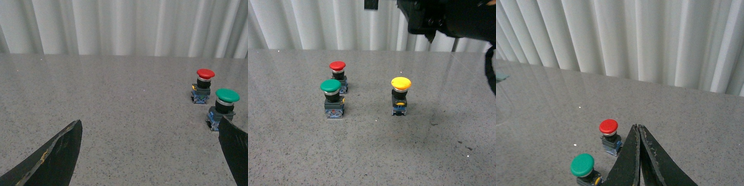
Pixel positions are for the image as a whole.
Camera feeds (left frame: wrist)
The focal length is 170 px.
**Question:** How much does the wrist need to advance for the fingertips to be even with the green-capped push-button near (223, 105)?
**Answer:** Approx. 15.4 cm.

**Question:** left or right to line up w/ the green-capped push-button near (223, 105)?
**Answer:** right

